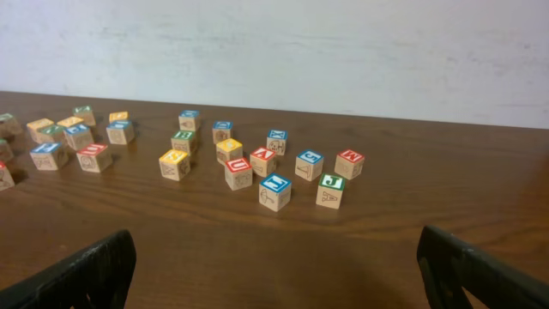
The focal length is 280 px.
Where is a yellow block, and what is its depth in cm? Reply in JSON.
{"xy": [174, 155], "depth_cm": 39.1}
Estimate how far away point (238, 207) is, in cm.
35.0
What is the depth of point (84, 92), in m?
0.65
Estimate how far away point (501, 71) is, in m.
0.54
